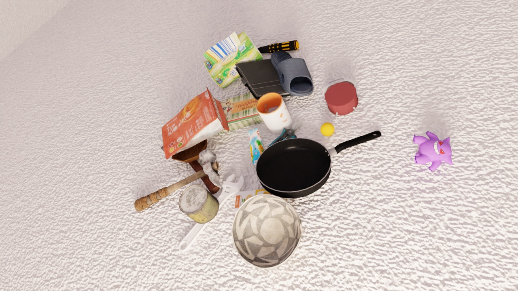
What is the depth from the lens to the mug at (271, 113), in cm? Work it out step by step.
Edges: (263, 94), (281, 132)
Actual size across the line of sight ~ 12.6 cm
Apparent size = sqrt((281 - 263)**2 + (132 - 94)**2) = 42 px
Focal length ~ 370 px
Depth = focal length * actual size / apparent size = 370 * 12.6 / 42 = 111.0 cm
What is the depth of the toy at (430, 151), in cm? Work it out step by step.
Edges: (432, 132), (432, 171)
Actual size across the line of sight ~ 9.4 cm
Apparent size = 171 - 132 = 39 px
Depth = focal length * actual size / apparent size = 370 * 9.4 / 39 = 89.2 cm
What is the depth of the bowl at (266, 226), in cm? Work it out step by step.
Edges: (266, 194), (266, 267)
Actual size across the line of sight ~ 18.3 cm
Apparent size = 267 - 194 = 73 px
Depth = focal length * actual size / apparent size = 370 * 18.3 / 73 = 92.8 cm
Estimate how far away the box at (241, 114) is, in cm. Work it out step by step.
Edges: (223, 110), (257, 100)
Actual size across the line of sight ~ 11.7 cm
Apparent size = sqrt((257 - 223)**2 + (110 - 100)**2) = 35 px
Depth = focal length * actual size / apparent size = 370 * 11.7 / 35 = 123.7 cm
